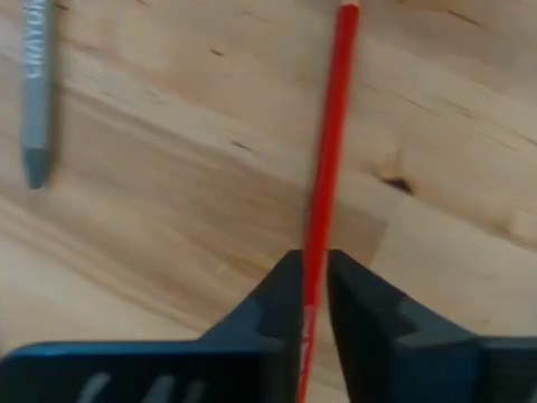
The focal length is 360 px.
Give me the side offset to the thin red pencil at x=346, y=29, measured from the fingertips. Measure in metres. From here, 0.011m right.
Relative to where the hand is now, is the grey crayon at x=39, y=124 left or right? Left.
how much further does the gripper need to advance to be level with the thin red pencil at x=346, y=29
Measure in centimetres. 4.4cm from the fingertips.
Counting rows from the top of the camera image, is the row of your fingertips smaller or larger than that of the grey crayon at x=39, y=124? The row number is larger for the fingertips.
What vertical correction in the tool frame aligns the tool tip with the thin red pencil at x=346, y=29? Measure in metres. It's 0.068m up.
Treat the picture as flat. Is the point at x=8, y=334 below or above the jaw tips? The point at x=8, y=334 appears below the jaw tips in the picture.
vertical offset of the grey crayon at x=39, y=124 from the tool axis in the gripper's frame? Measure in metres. Move the gripper 0.036m up.
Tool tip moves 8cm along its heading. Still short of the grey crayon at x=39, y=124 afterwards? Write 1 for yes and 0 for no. 0
